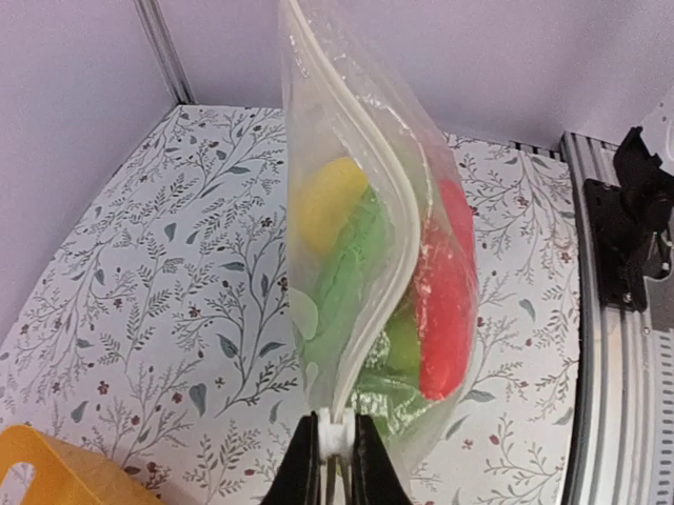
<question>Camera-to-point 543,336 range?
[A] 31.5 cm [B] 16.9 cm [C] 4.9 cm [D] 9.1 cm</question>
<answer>[A]</answer>
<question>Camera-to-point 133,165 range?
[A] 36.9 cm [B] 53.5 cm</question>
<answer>[B]</answer>
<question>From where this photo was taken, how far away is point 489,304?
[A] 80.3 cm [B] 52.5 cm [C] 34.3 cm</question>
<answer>[C]</answer>
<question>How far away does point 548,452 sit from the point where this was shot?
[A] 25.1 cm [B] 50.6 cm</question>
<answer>[A]</answer>
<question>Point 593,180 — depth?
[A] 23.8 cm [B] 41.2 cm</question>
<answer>[B]</answer>
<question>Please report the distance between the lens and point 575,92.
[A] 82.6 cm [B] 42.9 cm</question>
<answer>[B]</answer>
